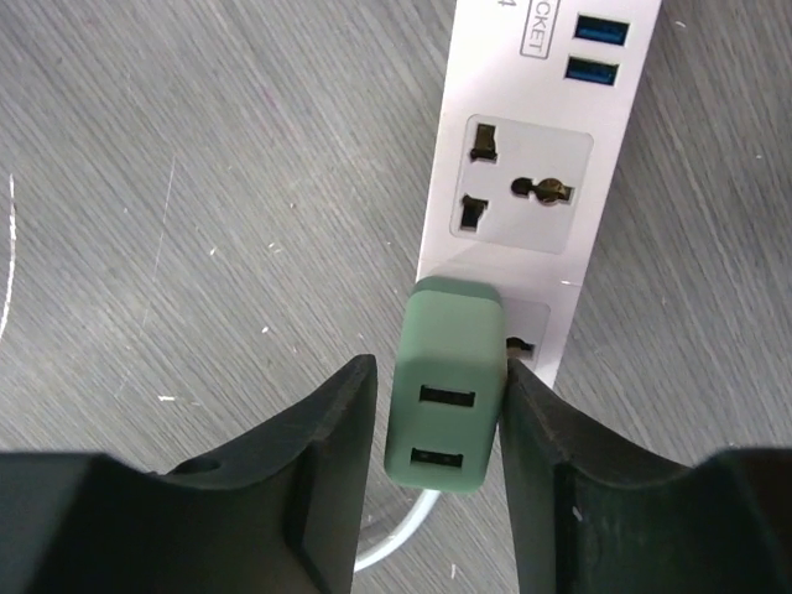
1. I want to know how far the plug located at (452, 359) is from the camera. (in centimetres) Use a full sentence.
The z-distance from the camera to the plug located at (452, 359) is 12 centimetres.
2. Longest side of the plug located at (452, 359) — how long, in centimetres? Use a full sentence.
A ruler laid along the plug located at (452, 359) would read about 6 centimetres.
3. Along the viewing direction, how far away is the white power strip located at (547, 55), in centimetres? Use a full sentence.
The white power strip located at (547, 55) has a depth from the camera of 13 centimetres.
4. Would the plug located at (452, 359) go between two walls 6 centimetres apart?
Yes.
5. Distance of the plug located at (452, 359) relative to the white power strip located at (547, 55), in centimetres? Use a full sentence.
The vector from the white power strip located at (547, 55) to the plug located at (452, 359) has a length of 8 centimetres.
